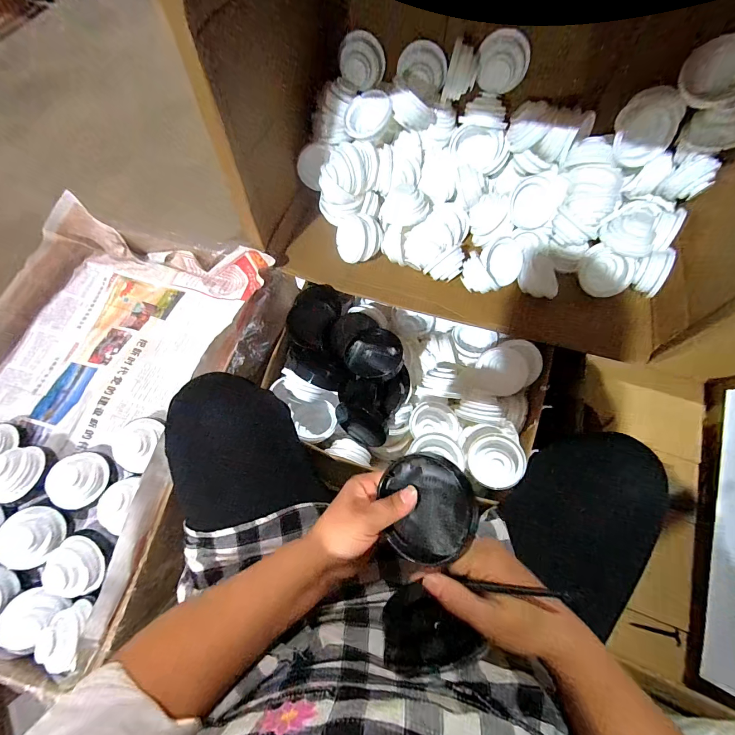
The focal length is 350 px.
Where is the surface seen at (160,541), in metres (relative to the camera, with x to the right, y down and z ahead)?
(-0.298, 0.251, 0.502)

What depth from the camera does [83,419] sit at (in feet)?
1.908

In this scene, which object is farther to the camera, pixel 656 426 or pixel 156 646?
pixel 656 426

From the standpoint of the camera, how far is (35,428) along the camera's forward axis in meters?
0.579

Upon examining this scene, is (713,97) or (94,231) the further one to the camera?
(94,231)

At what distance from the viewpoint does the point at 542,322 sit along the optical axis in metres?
0.676

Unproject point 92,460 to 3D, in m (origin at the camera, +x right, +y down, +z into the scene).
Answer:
(-0.424, 0.144, 0.538)

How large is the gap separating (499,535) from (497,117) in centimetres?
64.6

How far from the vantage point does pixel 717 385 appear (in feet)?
2.882

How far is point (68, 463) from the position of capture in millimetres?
533

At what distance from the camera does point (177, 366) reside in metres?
0.644

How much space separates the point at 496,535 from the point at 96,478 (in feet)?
1.921

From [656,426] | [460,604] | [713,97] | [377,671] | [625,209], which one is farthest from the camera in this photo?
[656,426]

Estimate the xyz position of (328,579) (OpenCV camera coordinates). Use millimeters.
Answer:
(-36, 191, 315)

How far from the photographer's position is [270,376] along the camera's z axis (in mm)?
590

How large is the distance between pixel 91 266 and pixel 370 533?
76.9 cm

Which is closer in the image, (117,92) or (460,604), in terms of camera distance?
(460,604)

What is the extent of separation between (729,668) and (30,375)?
1.362m

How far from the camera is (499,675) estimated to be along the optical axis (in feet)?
0.998

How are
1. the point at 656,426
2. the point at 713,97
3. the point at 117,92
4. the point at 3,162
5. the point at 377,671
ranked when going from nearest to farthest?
the point at 377,671 → the point at 713,97 → the point at 656,426 → the point at 3,162 → the point at 117,92

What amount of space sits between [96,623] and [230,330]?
16.91 inches

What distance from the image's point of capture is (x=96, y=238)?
27.44 inches

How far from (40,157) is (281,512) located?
1.570 m
